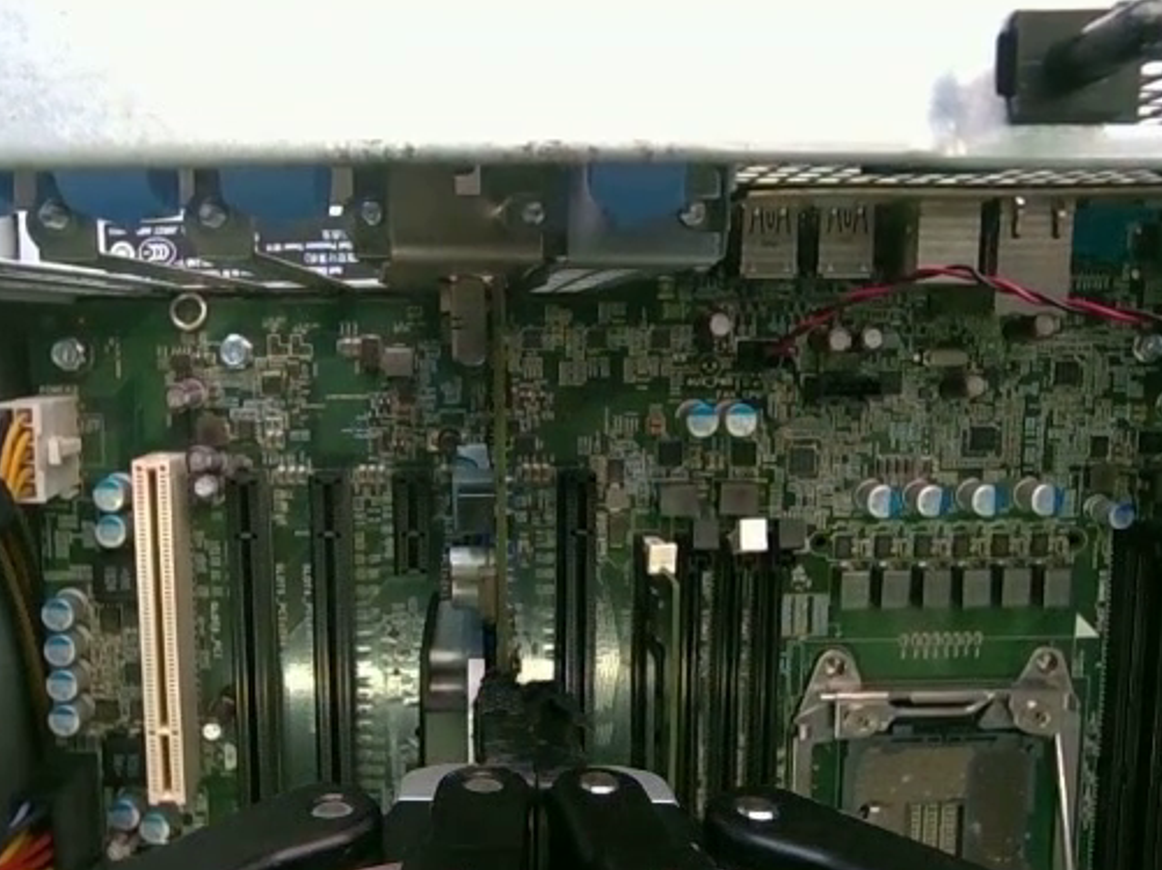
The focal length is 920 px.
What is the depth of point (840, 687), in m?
0.23
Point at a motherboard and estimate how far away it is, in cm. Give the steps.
Pixel: (792, 509)
Endpoints: (45, 553), (1123, 553)
Span in the image = 1123 - 45 = 1078 px
Physical span ~ 27.7 cm
Depth = focal length * physical span / span in the image = 920 * 27.7 / 1078 = 23.6 cm
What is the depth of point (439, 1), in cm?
7.4
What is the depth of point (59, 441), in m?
0.21
